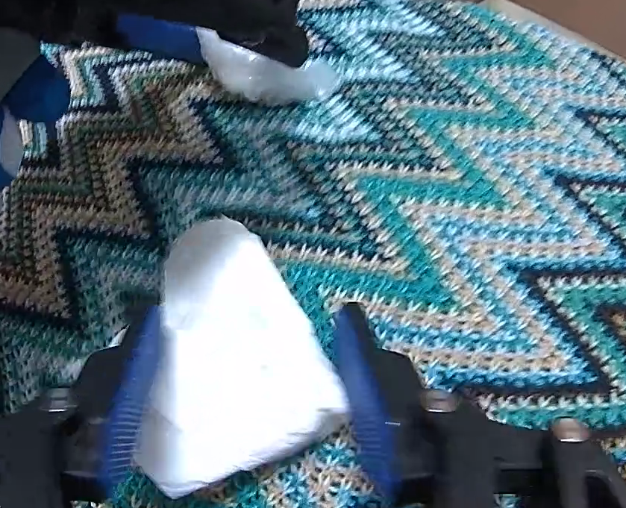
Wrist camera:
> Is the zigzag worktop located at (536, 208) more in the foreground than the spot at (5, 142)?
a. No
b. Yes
a
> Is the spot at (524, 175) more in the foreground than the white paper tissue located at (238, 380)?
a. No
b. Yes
a
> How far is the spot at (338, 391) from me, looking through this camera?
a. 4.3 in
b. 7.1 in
a
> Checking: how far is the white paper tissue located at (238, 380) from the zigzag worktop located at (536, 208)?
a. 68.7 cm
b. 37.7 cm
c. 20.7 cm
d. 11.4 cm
d
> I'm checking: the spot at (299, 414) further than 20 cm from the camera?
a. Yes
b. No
b
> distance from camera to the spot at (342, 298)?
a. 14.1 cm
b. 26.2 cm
a
